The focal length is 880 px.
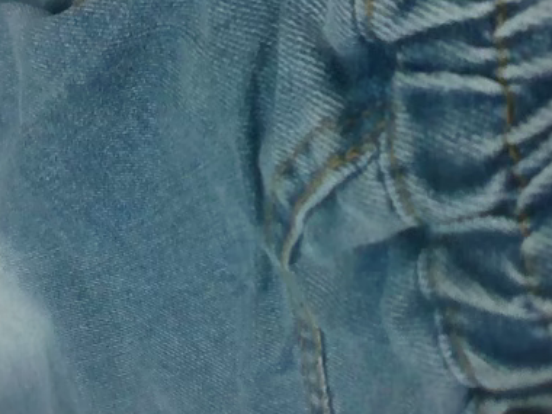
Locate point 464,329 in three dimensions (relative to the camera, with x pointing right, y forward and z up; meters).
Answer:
(0.032, 0.152, -0.021)

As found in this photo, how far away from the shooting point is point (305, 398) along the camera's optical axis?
22.2cm

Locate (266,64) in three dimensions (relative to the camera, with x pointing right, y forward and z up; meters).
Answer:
(-0.002, 0.199, 0.032)

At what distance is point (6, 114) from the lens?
311 mm

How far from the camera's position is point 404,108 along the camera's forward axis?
6.10 inches

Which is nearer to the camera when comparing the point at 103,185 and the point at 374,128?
the point at 374,128

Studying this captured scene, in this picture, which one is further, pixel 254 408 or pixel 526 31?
pixel 254 408

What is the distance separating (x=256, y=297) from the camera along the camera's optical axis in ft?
0.762

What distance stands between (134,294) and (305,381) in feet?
0.258

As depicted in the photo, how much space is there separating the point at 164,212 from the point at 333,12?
103 mm

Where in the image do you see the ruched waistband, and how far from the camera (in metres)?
[542,167], 0.137 metres

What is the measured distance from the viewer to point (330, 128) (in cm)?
17.8

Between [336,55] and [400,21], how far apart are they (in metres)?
0.022

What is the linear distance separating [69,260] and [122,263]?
30mm

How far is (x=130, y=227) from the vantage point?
0.882 feet

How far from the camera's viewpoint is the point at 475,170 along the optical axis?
0.478 feet

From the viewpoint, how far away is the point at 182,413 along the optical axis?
0.272m

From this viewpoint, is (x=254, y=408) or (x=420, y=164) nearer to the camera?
(x=420, y=164)
